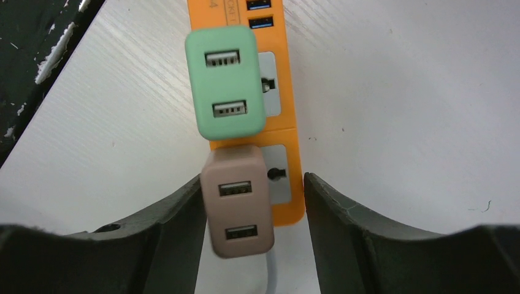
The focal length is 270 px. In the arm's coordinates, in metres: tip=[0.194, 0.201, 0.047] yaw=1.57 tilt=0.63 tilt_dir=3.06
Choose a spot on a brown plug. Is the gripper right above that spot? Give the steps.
Brown plug: at (237, 209)
Going straight down, the gripper lands at: (255, 177)
Offset right in the image ≈ -0.009 m
Offset up in the image ≈ 0.003 m
Image right, in the arm's axes = (cos(yaw), sin(yaw)) = (cos(1.57), sin(1.57)) = (0.001, 1.000)
Image up, in the arm's axes = (-sin(yaw), cos(yaw)) = (-1.000, 0.001)
Move = offset right · image right + offset up · image up = -0.009 · (0.001, 1.000) + 0.003 · (-1.000, 0.001) = (-0.003, -0.009) m
New position = tip + move = (0.194, 0.201) + (-0.003, -0.009) = (0.191, 0.192) m
Length of the move = √((-0.003)² + (-0.009)²) = 0.009 m
Lined up (within 0.02 m)? 0.009 < 0.02, so yes
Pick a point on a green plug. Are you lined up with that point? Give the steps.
Green plug: at (226, 86)
Going straight down, the gripper lands at: (255, 177)
Offset right in the image ≈ -0.012 m
Offset up in the image ≈ 0.051 m
Image right, in the arm's axes = (cos(yaw), sin(yaw)) = (cos(1.57), sin(1.57)) = (0.001, 1.000)
Image up, in the arm's axes = (-sin(yaw), cos(yaw)) = (-1.000, 0.001)
Move = offset right · image right + offset up · image up = -0.012 · (0.001, 1.000) + 0.051 · (-1.000, 0.001) = (-0.051, -0.012) m
New position = tip + move = (0.194, 0.201) + (-0.051, -0.012) = (0.143, 0.189) m
Length of the move = √((-0.051)² + (-0.012)²) = 0.052 m
Lined up (within 0.02 m)? 0.052 ≥ 0.02, so no
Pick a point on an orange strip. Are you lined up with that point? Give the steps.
Orange strip: at (284, 75)
Going straight down, the gripper lands at: (255, 177)
Offset right in the image ≈ 0.016 m
Offset up in the image ≈ 0.055 m
Image right, in the arm's axes = (cos(yaw), sin(yaw)) = (cos(1.57), sin(1.57)) = (0.001, 1.000)
Image up, in the arm's axes = (-sin(yaw), cos(yaw)) = (-1.000, 0.001)
Move = offset right · image right + offset up · image up = 0.016 · (0.001, 1.000) + 0.055 · (-1.000, 0.001) = (-0.055, 0.016) m
New position = tip + move = (0.194, 0.201) + (-0.055, 0.016) = (0.139, 0.217) m
Length of the move = √((-0.055)² + 0.016²) = 0.057 m
Lined up (within 0.02 m)? 0.057 ≥ 0.02, so no
